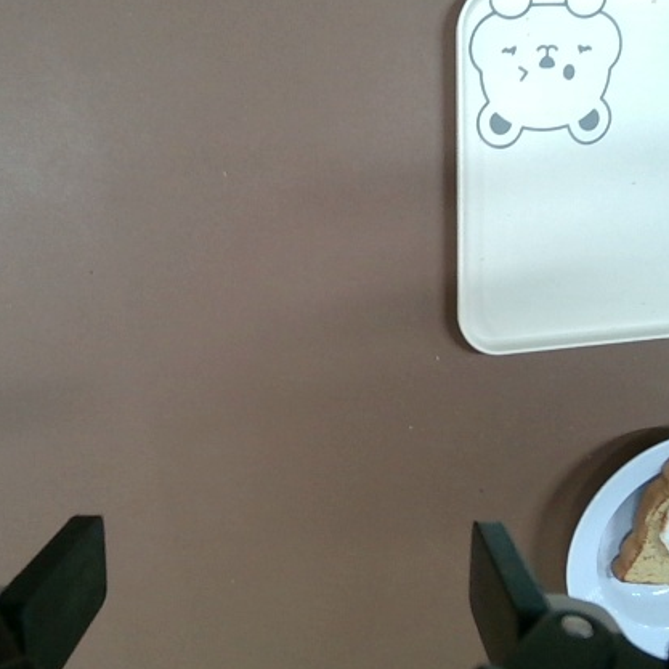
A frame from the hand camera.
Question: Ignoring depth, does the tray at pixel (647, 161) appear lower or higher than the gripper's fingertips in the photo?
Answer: higher

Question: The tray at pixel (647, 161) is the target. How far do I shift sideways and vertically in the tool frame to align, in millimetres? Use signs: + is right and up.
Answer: (253, 156)

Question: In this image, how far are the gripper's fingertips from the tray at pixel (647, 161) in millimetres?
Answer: 440

